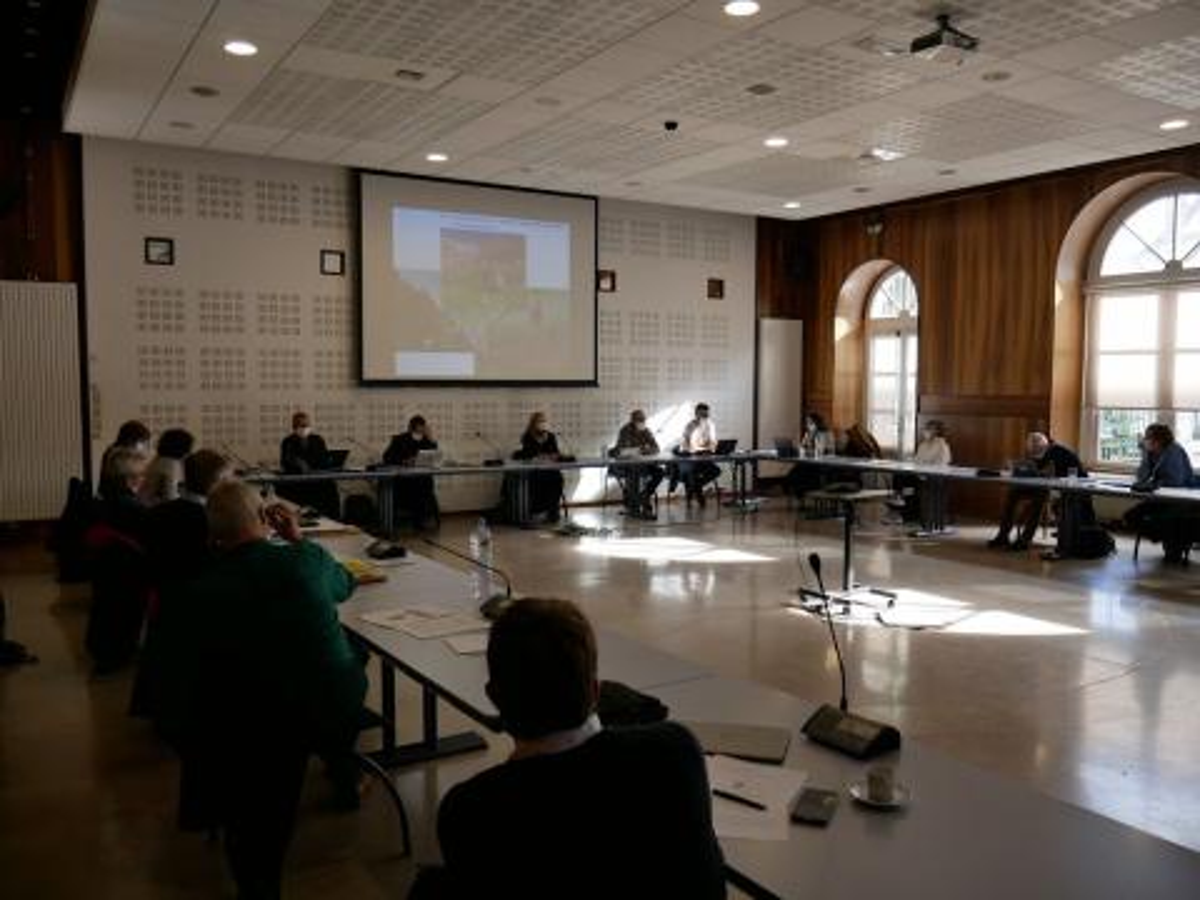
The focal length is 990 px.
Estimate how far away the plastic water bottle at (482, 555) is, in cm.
363.3
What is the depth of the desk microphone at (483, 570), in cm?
319.0
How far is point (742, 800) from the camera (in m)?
1.793
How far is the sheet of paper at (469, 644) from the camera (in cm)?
288.5
